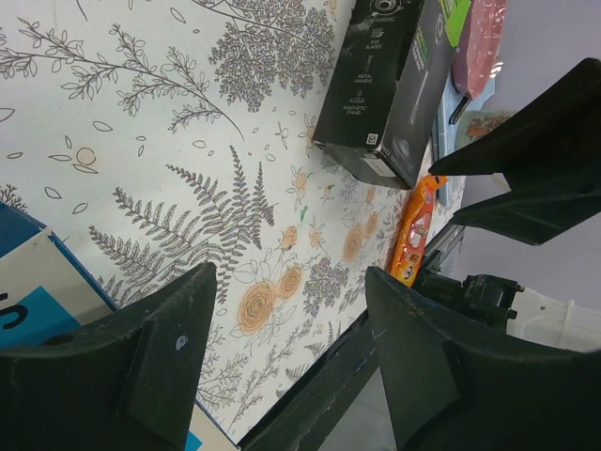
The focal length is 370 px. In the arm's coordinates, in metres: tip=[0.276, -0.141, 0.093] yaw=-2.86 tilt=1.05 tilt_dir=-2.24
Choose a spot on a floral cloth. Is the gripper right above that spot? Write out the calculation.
Floral cloth: pixel (157, 119)
Spot straight below the gripper: (169, 233)
Error right in the picture ~ -0.001 m
Error up in the picture ~ 0.057 m
Picture right, in the arm's axes = (cos(yaw), sin(yaw)) = (cos(-2.86), sin(-2.86)) = (-0.961, -0.278)
Picture up, in the arm's axes = (-sin(yaw), cos(yaw)) = (0.278, -0.961)
Move = error right * picture right + error up * picture up = -0.001 * (-0.961, -0.278) + 0.057 * (0.278, -0.961) = (0.017, -0.054) m
Target = tip + move = (0.276, -0.141) + (0.017, -0.054) = (0.293, -0.195) m
Distance to move = sqrt(0.017**2 + (-0.054)**2) = 0.057 m
Lined up (within 0.02 m)? 0.057 >= 0.02, so no
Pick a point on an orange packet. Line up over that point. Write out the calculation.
Orange packet: pixel (420, 207)
Spot straight below the gripper: (169, 233)
Error right in the picture ~ 0.356 m
Error up in the picture ~ -0.066 m (as if seen from straight overhead; perspective puts the point's pixel above the landing spot)
Picture right, in the arm's axes = (cos(yaw), sin(yaw)) = (cos(-2.86), sin(-2.86)) = (-0.961, -0.278)
Picture up, in the arm's axes = (-sin(yaw), cos(yaw)) = (0.278, -0.961)
Move = error right * picture right + error up * picture up = 0.356 * (-0.961, -0.278) + (-0.066) * (0.278, -0.961) = (-0.360, -0.036) m
Target = tip + move = (0.276, -0.141) + (-0.360, -0.036) = (-0.084, -0.177) m
Distance to move = sqrt((-0.360)**2 + (-0.036)**2) = 0.362 m
Lined up to begin with (within 0.02 m)? 0.362 >= 0.02, so no
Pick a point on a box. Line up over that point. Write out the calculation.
Box: pixel (387, 86)
Spot straight below the gripper: (169, 233)
Error right in the picture ~ 0.148 m
Error up in the picture ~ 0.074 m
Picture right, in the arm's axes = (cos(yaw), sin(yaw)) = (cos(-2.86), sin(-2.86)) = (-0.961, -0.278)
Picture up, in the arm's axes = (-sin(yaw), cos(yaw)) = (0.278, -0.961)
Move = error right * picture right + error up * picture up = 0.148 * (-0.961, -0.278) + 0.074 * (0.278, -0.961) = (-0.122, -0.112) m
Target = tip + move = (0.276, -0.141) + (-0.122, -0.112) = (0.154, -0.253) m
Distance to move = sqrt((-0.122)**2 + (-0.112)**2) = 0.166 m
Lined up to begin with (within 0.02 m)? 0.166 >= 0.02, so no
